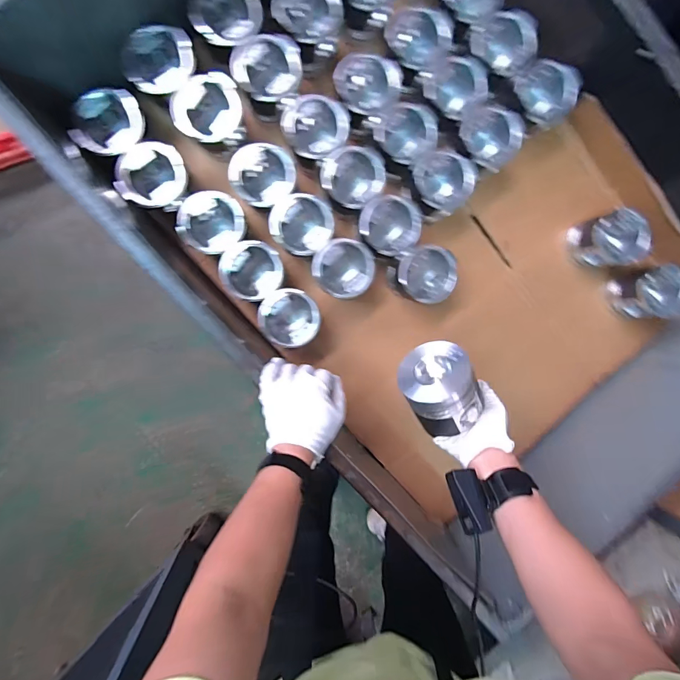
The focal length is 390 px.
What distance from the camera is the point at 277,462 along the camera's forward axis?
1.446 ft

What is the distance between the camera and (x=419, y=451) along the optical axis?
796 mm

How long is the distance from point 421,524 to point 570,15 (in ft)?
3.636

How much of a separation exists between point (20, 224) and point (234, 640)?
131.8cm

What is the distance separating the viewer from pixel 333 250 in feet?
2.158

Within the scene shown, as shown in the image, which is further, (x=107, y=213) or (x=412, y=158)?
(x=412, y=158)

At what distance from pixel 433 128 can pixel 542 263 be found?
1.170 feet

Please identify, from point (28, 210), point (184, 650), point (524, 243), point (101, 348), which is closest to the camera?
point (184, 650)

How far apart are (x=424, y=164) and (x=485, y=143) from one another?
141 mm

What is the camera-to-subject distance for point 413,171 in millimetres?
654

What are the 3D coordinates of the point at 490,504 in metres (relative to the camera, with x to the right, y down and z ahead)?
(0.174, 0.190, 0.448)

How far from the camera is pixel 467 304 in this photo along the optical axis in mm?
792

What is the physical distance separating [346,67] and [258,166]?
0.215 m

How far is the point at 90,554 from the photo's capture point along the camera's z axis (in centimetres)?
125.2

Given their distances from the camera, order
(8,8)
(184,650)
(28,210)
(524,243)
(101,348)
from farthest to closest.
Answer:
(101,348) > (28,210) > (524,243) > (8,8) > (184,650)

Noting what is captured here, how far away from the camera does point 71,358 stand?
124.1 cm

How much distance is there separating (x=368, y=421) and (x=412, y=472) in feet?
0.443

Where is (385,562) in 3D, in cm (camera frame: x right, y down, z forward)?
(11.1, 54.6, 95.0)

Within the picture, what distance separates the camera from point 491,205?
2.481 feet

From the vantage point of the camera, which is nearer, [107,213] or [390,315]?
[107,213]

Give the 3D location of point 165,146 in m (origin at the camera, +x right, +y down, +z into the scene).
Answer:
(-0.277, -0.306, 0.612)

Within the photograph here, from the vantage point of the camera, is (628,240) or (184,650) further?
(628,240)

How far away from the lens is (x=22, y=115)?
478mm
